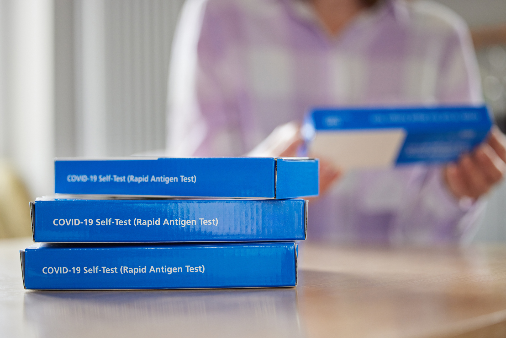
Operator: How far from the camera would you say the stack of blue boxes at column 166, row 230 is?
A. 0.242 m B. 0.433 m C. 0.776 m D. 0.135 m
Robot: B
